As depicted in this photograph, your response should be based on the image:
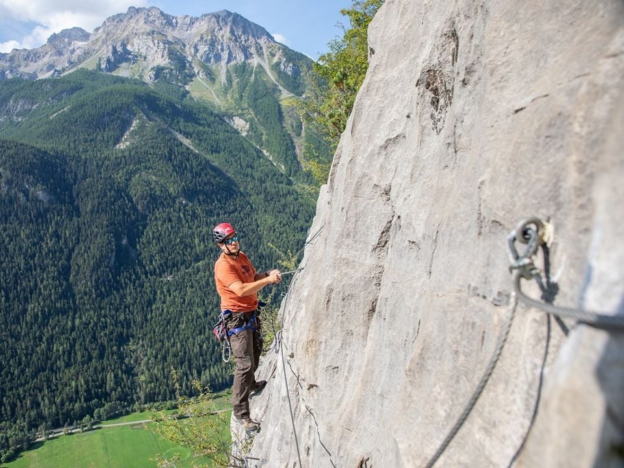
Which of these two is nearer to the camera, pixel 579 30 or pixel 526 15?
pixel 579 30

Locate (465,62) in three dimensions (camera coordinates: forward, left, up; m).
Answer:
(4.71, -1.58, 1.76)

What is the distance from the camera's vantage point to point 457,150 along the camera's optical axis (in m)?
4.61

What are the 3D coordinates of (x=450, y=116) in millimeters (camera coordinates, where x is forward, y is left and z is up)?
(5012, -1515, 1294)

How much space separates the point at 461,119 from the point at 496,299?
2.19 metres

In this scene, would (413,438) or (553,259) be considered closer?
(553,259)

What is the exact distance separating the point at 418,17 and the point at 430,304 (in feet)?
15.2

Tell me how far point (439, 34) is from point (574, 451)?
5065 mm

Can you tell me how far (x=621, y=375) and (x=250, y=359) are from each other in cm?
729

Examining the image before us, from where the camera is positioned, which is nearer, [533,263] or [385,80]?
[533,263]

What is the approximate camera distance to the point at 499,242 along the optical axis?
332 centimetres

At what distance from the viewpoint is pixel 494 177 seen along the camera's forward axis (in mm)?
3420

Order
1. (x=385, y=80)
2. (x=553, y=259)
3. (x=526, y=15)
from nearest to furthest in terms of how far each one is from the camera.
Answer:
(x=553, y=259) < (x=526, y=15) < (x=385, y=80)

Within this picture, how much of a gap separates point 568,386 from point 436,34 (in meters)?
5.03

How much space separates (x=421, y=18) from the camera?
662cm

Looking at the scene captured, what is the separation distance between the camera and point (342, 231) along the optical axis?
279 inches

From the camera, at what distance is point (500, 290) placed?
126 inches

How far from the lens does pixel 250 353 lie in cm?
834

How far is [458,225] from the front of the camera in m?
4.01

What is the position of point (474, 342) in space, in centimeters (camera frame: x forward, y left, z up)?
(336, -120, -80)

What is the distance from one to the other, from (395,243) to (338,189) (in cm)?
220

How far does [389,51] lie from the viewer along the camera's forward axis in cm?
741

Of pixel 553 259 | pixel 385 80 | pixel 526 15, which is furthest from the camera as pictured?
pixel 385 80
